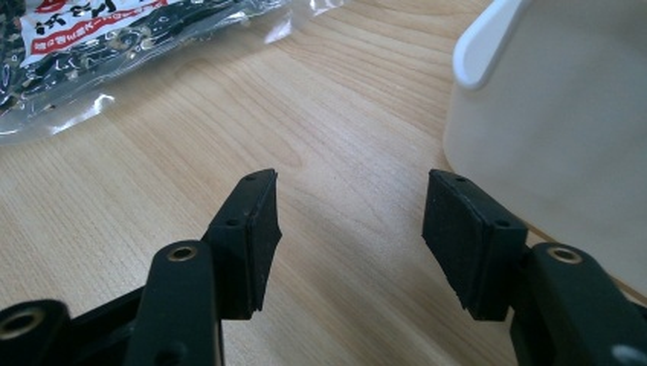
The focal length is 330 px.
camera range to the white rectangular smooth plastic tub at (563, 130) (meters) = 0.081
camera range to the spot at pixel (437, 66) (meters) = 0.167
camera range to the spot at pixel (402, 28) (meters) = 0.183
